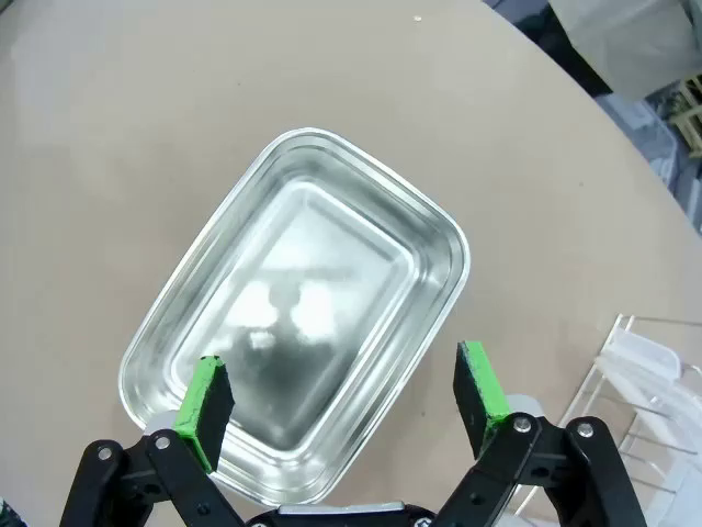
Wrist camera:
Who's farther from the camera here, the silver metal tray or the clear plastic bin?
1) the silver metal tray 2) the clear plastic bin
2
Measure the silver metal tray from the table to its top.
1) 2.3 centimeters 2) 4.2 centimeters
2
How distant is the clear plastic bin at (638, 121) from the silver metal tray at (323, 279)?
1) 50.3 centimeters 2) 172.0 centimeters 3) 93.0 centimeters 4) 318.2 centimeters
2
